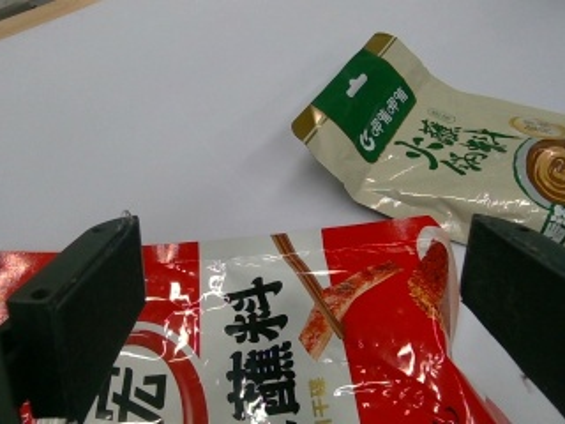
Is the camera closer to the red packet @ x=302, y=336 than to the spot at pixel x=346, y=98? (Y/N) Y
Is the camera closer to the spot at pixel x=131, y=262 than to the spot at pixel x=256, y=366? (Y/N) Y
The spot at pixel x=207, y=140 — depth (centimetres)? 24.1
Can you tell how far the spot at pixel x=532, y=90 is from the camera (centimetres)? 26.4
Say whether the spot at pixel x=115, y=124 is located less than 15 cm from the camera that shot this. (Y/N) N
